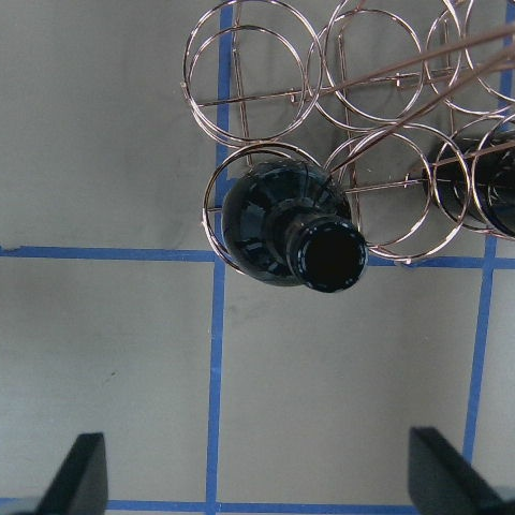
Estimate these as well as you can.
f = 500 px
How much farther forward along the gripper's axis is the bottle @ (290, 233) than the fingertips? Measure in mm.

48 mm

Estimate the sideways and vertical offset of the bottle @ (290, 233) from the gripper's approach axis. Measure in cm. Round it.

right by 2 cm; up by 6 cm

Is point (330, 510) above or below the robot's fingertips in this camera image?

below

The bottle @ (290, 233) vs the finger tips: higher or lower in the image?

higher

